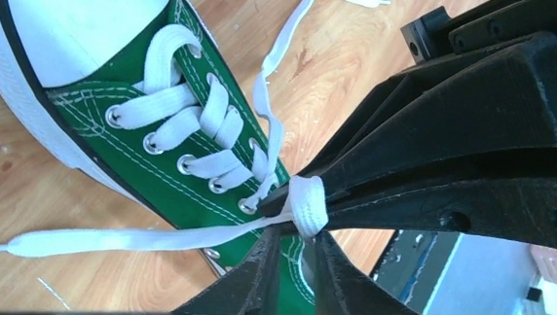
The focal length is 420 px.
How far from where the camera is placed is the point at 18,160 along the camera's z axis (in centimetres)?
18.4

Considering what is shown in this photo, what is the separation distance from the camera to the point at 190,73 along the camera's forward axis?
0.186m

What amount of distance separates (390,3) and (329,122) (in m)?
0.133

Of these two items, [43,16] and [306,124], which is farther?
[306,124]

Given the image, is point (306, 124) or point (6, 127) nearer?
point (6, 127)

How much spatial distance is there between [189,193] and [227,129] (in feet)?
0.111

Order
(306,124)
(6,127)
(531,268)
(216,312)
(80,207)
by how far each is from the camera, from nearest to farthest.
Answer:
(216,312)
(6,127)
(80,207)
(306,124)
(531,268)

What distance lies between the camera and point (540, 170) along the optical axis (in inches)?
3.92

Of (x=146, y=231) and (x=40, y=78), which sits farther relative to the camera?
(x=146, y=231)

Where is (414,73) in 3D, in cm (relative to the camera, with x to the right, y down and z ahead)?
(4.8, -3.0, 14.9)

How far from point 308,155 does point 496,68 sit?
8.87 inches

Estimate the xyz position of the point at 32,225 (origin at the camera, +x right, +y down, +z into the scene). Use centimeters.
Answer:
(-10.8, 3.0, 18.9)

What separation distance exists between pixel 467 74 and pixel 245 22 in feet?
0.620

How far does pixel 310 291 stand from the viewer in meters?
0.230

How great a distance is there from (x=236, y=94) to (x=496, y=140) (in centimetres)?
13.9

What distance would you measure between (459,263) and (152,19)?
1.630 feet

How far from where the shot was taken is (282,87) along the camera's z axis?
291 millimetres

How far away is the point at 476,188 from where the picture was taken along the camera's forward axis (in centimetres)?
11.4

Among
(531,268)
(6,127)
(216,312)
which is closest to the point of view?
(216,312)

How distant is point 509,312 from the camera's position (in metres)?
0.726

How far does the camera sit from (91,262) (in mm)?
207

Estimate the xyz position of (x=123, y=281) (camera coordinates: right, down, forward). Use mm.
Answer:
(-81, 65, 219)

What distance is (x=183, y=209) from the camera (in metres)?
0.195
